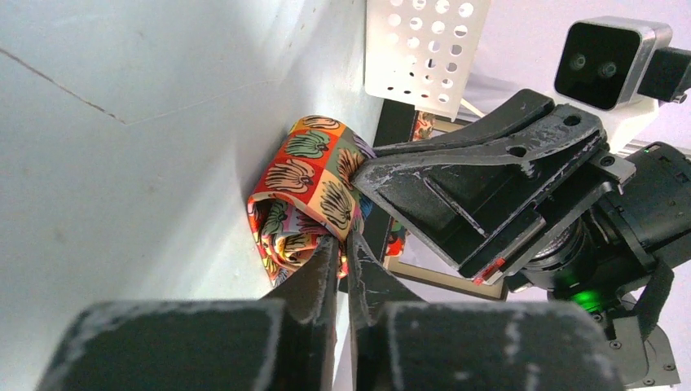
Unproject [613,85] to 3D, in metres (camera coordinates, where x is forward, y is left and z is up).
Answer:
(0.186, -0.143, 0.059)

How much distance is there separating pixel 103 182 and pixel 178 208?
2.8 centimetres

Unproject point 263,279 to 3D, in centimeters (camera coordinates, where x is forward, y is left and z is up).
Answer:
(18.3, 4.4, -4.4)

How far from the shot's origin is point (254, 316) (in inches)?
1.31

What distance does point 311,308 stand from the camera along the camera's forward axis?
0.072 m

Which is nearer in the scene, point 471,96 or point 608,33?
point 608,33

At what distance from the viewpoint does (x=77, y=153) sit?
0.220 ft

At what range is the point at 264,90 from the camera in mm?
136

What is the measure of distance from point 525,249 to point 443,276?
55.6 centimetres

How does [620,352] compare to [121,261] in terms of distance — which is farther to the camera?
[620,352]

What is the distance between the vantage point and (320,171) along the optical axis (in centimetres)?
13.9

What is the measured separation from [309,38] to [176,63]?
9.4cm

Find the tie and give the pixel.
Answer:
(305,175)

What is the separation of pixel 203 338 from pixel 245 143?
10.8cm

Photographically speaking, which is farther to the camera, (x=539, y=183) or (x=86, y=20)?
(x=539, y=183)

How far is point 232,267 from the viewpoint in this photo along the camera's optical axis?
0.145 metres

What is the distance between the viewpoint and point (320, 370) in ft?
0.194

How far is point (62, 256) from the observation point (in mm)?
69
